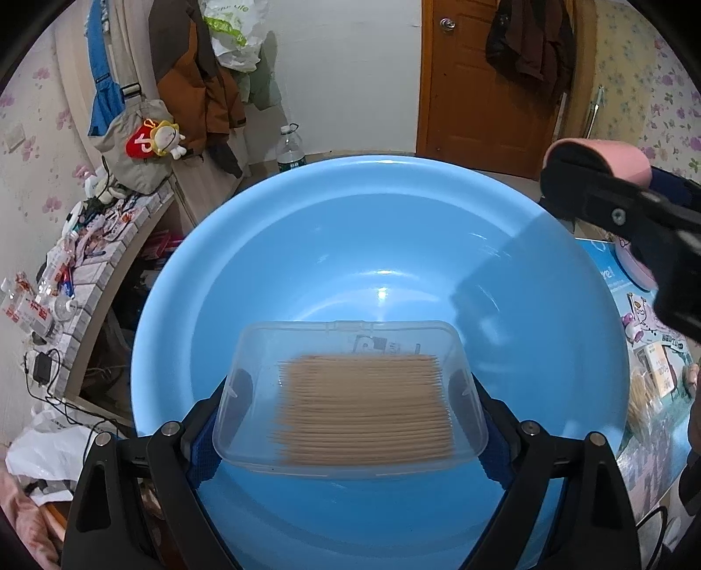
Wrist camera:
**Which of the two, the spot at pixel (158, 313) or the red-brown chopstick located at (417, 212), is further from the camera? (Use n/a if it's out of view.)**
n/a

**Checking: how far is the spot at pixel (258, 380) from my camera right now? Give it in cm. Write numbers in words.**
Nine centimetres.

